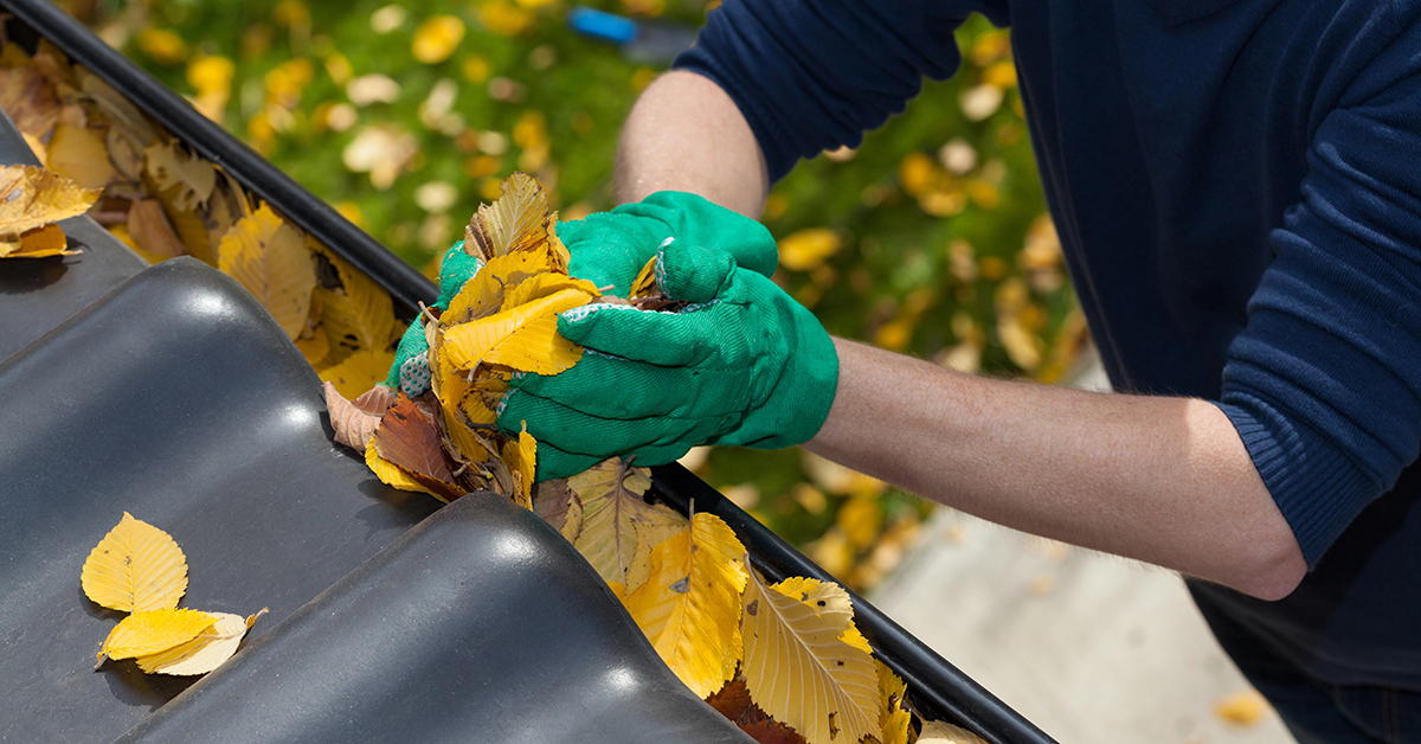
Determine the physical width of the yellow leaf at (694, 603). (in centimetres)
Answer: 5.5
